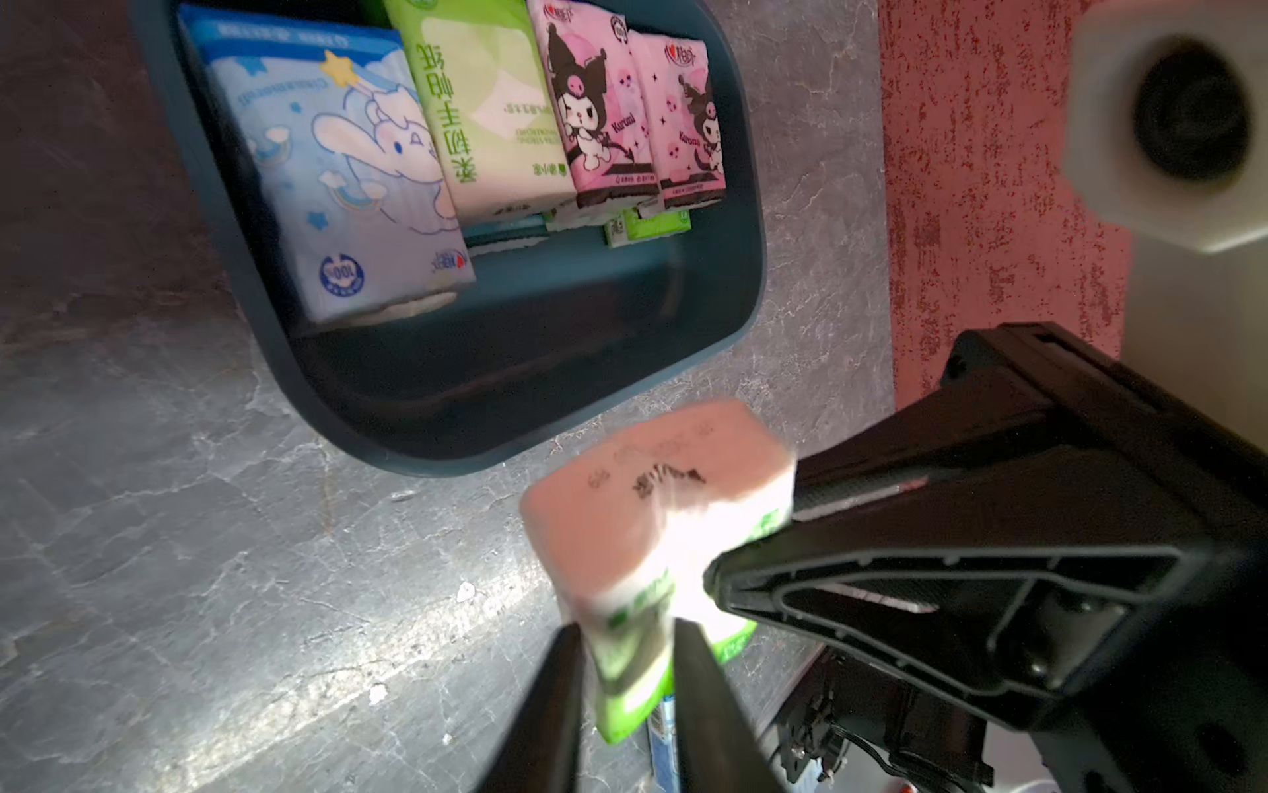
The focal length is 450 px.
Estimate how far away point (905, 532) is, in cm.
8.8
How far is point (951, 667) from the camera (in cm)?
10.4
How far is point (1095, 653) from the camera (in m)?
0.085
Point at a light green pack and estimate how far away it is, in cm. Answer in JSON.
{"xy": [469, 39], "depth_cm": 15.0}
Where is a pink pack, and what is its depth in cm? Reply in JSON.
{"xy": [671, 61], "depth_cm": 21.5}
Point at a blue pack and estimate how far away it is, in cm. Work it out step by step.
Location: (314, 84)
Endpoints: (260, 177), (420, 109)
Span in pixels = sqrt((420 - 260)**2 + (177 - 109)**2) = 174 px
Real span ~ 4.9 cm
Depth = focal length * real span / span in pixels = 450 * 4.9 / 174 = 12.7 cm
